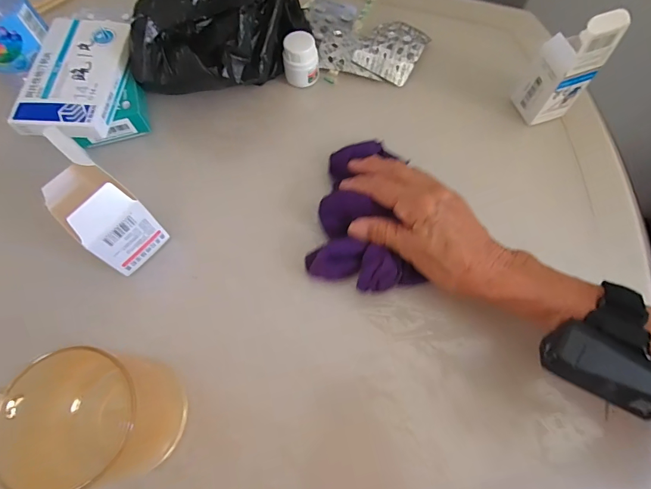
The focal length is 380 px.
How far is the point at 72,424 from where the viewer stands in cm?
27.2

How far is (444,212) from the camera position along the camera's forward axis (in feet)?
0.950

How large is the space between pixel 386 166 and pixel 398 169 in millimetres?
11

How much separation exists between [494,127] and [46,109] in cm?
43.8

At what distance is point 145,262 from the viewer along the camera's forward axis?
13.26 inches

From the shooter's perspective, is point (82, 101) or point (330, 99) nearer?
point (82, 101)

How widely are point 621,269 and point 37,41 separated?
0.589 m

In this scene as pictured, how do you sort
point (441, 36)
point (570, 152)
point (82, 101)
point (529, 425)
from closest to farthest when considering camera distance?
point (529, 425) < point (82, 101) < point (570, 152) < point (441, 36)

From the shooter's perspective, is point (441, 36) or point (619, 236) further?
point (441, 36)

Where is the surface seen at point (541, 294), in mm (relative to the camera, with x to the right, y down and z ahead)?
(150, 35, 262)

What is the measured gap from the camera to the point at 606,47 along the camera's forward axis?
321 millimetres

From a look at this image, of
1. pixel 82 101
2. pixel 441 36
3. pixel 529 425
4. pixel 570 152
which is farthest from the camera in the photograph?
pixel 441 36

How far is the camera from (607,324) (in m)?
0.235

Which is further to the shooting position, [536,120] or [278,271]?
[536,120]

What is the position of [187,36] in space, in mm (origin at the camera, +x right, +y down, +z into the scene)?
(-127, -191, 348)

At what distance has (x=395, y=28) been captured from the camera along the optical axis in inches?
16.91

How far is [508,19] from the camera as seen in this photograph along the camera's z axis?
459 mm

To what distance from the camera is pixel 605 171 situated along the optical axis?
0.375 metres

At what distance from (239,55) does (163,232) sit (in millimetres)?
178

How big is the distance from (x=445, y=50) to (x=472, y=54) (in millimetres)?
32

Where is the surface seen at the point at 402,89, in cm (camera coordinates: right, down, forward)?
(8.5, -17.1, 41.8)

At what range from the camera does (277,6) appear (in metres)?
0.370

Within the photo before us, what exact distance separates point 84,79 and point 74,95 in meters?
0.021
